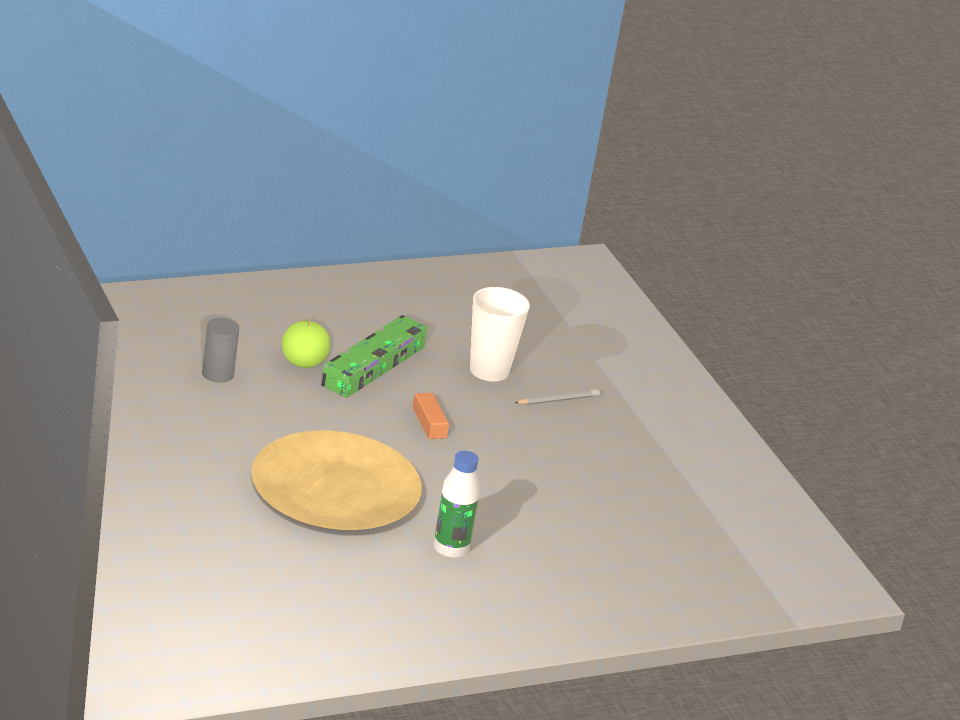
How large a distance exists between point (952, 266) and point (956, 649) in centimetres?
132.5

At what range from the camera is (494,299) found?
3.798 metres

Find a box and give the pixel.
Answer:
(373, 356)

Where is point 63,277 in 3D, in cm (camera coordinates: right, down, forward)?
(-43.8, -8.7, 285.7)

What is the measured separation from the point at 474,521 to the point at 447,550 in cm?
5.0

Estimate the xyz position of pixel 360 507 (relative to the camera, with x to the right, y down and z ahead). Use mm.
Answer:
(-154, 190, 3488)

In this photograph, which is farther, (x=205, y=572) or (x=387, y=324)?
(x=387, y=324)

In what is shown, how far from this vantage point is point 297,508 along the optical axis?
136.14 inches

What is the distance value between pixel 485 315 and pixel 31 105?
0.698 meters

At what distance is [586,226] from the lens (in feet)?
18.159

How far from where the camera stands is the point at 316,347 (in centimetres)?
372.1

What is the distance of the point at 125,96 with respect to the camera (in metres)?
3.828

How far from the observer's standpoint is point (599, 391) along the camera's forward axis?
12.464ft

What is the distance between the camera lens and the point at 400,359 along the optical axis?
3796 millimetres

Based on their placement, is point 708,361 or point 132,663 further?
point 708,361

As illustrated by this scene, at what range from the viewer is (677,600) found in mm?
3425

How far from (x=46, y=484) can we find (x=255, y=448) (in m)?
0.599

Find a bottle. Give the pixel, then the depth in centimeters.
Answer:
(458, 507), 339.2 centimeters

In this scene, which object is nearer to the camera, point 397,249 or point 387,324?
point 387,324
